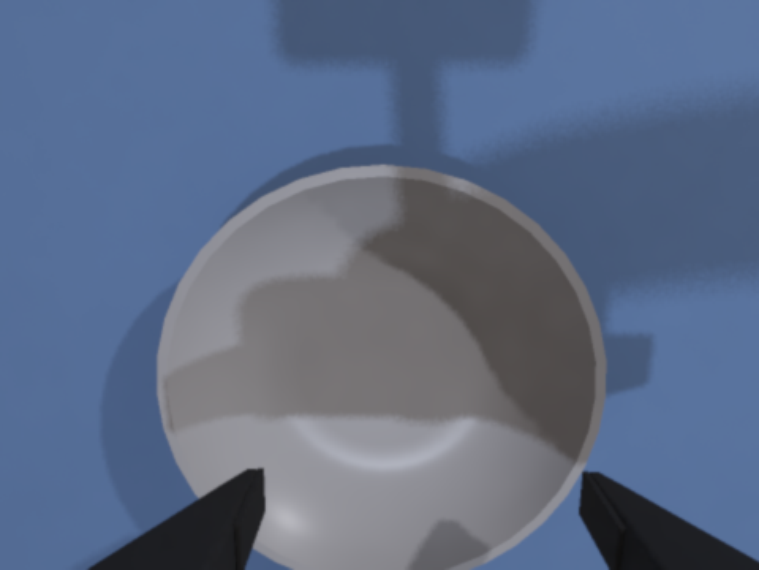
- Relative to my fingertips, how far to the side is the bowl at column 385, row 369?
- I'd say 10 millimeters left.
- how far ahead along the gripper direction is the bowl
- Looks like 40 millimeters.
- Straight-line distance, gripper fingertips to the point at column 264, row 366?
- The point at column 264, row 366 is 66 millimeters away.
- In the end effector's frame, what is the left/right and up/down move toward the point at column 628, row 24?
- 62 millimeters right and 125 millimeters up, roughly.
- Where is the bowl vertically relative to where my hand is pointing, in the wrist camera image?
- I'd say 19 millimeters up.
